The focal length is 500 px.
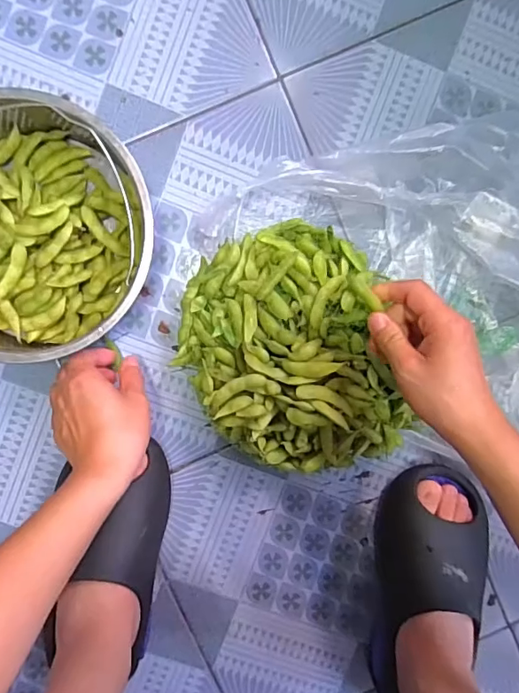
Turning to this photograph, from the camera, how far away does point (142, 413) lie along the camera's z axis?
0.401m

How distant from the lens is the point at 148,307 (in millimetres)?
480

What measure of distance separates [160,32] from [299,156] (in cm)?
17.1

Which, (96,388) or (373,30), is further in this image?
(373,30)

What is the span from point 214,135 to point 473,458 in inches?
14.28

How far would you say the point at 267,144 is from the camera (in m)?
0.476

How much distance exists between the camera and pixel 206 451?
0.493 m

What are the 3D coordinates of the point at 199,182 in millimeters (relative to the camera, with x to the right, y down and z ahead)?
(-57, -158, 475)

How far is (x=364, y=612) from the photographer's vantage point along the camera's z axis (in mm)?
511

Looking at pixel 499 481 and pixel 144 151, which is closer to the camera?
pixel 499 481

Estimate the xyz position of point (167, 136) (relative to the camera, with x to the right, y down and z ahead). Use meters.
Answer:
(-0.087, -0.199, 0.470)

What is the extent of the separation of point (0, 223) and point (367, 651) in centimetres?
54.9

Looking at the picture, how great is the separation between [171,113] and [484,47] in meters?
0.311

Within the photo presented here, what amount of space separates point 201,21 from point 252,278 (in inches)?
9.82

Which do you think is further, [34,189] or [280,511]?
[280,511]

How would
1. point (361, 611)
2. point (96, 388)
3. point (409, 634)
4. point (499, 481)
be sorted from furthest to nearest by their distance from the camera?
1. point (361, 611)
2. point (409, 634)
3. point (96, 388)
4. point (499, 481)

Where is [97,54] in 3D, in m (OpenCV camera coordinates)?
(-0.150, -0.271, 0.461)

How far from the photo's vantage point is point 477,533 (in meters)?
0.476

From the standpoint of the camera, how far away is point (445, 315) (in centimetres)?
34.5

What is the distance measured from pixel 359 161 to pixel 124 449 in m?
0.339

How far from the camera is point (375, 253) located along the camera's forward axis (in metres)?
0.488

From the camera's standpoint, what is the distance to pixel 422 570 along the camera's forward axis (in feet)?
1.488

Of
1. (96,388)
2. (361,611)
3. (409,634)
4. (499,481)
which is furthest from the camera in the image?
(361,611)
